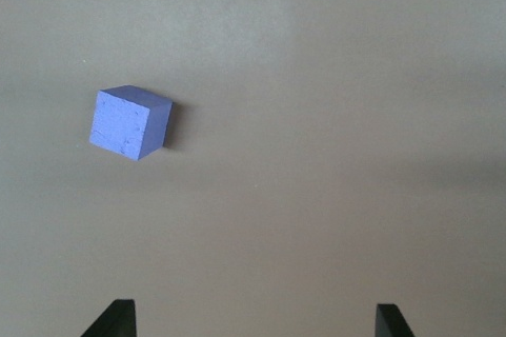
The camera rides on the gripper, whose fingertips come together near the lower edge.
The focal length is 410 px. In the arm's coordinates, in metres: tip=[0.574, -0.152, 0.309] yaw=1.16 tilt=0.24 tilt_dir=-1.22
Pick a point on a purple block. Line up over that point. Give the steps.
Purple block: at (129, 122)
Where the gripper would land: (321, 155)
Error right in the picture ≈ -0.196 m
Error up in the picture ≈ 0.045 m
Picture right, in the arm's axes = (cos(yaw), sin(yaw)) = (cos(1.16), sin(1.16)) = (0.399, 0.917)
Picture up, in the arm's axes = (-sin(yaw), cos(yaw)) = (-0.917, 0.399)
Move = error right × picture right + error up × picture up = -0.196 × (0.399, 0.917) + 0.045 × (-0.917, 0.399) = (-0.119, -0.162) m
Target = tip + move = (0.574, -0.152) + (-0.119, -0.162) = (0.455, -0.314) m
Length of the move = √((-0.119)² + (-0.162)²) = 0.201 m
Lined up to begin with (within 0.02 m)? 0.201 ≥ 0.02, so no
